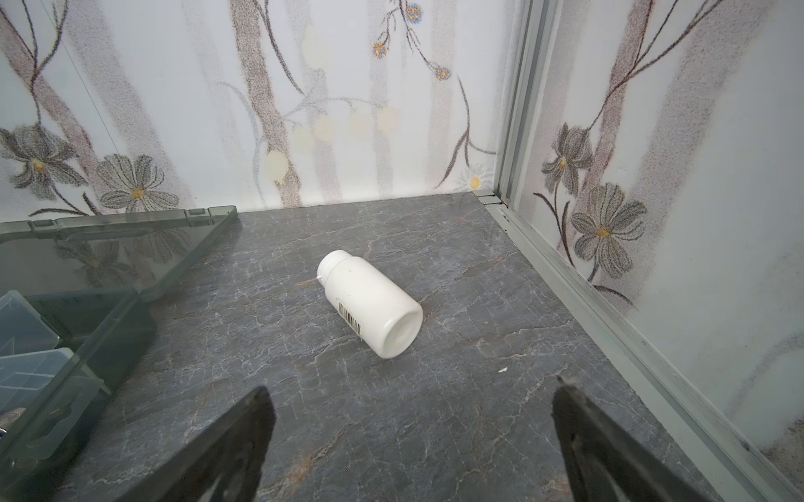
The forward distance from the fingertips along the approach axis to the white bottle near (378, 309) is 11.7 cm.
The side of the gripper that the white bottle near (378, 309) is on is the left.
